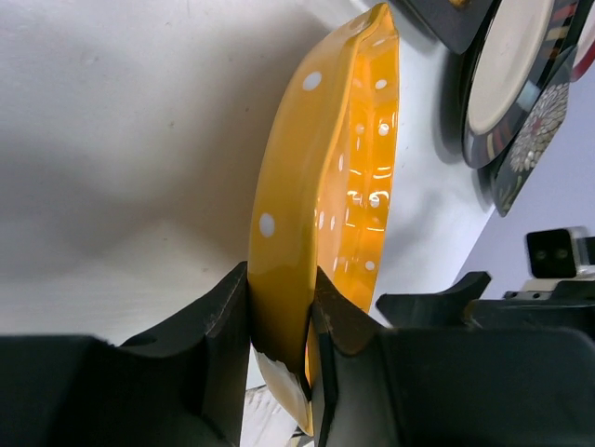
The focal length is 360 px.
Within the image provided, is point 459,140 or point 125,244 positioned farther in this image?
point 459,140

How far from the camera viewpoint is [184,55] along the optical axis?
14.1 cm

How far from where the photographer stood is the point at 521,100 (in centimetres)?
40.7

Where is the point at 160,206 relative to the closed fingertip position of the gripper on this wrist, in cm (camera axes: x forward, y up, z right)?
(1.4, 2.7, -5.4)

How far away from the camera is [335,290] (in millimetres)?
112

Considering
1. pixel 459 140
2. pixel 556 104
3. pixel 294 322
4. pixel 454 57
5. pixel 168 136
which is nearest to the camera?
pixel 294 322

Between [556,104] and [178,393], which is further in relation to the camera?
[556,104]

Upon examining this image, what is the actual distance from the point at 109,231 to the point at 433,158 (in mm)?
304

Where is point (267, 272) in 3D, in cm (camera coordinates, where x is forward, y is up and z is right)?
(11.5, -1.4, -0.8)

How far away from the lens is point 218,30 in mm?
146

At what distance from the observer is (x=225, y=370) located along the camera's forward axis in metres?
0.087

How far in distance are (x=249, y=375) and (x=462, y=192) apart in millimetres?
349

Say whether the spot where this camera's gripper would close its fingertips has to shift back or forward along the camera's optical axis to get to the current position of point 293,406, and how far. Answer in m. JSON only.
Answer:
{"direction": "back", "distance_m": 0.023}

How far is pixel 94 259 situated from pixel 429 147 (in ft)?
0.954

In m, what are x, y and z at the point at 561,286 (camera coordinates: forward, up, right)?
(0.242, -0.039, 0.180)

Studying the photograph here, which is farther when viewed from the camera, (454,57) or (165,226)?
(454,57)

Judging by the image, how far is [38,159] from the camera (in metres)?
0.121

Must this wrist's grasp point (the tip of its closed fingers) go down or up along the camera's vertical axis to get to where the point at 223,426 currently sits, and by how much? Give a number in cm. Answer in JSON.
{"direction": "down", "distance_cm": 3.0}

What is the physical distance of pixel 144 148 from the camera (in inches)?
5.75

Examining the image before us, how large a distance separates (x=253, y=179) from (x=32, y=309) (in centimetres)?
11.4

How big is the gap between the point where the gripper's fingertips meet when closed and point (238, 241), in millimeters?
66

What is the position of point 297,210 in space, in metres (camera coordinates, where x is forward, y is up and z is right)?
(0.108, 0.005, 0.001)

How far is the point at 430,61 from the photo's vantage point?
272 mm

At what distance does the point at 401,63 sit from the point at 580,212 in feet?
1.801

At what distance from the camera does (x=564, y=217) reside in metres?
0.614

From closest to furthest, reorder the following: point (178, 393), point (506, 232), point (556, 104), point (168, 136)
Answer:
point (178, 393) < point (168, 136) < point (556, 104) < point (506, 232)
